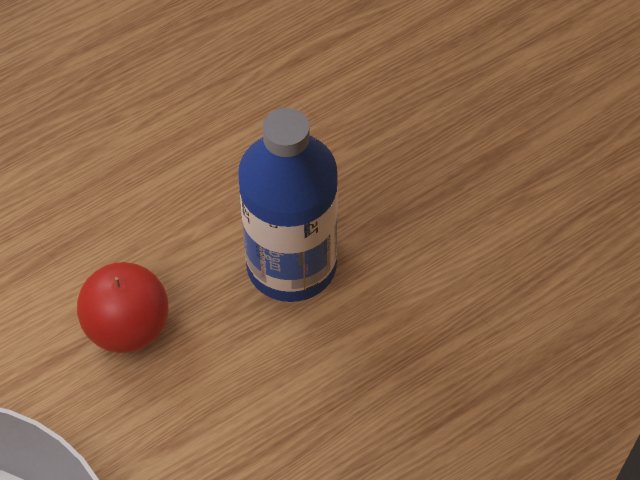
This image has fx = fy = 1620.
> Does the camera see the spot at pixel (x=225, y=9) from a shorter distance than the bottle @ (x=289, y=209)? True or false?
false
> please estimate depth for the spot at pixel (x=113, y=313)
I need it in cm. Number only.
110.0
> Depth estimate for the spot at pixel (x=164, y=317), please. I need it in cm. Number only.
112.1
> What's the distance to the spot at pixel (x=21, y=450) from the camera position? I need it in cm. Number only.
107.9
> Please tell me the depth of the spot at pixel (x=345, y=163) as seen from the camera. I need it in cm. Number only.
123.0
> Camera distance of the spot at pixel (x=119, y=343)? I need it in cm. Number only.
111.0
